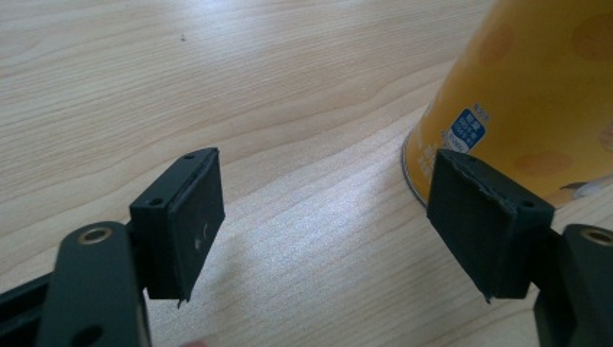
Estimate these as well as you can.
Depth estimate for the surface at (206, 119), please. Spell it out.
sixteen centimetres
distance camera the surface at (142, 23)
Spell it out.
nineteen centimetres
Between the surface at (169, 132) and the surface at (206, 119), how far is it? Spell it out.
two centimetres
Could you work out the distance between the surface at (477, 31) and the surface at (142, 23)? Spell it out.
nineteen centimetres
Tell which is farther away: the surface at (169, 132) or the surface at (291, 334).
the surface at (169, 132)
Tell me how far into the scene the surface at (392, 327) sits, measured from the camera. Spell it out.
twelve centimetres
Depth estimate for the surface at (477, 31), please. Spell it out.
ten centimetres
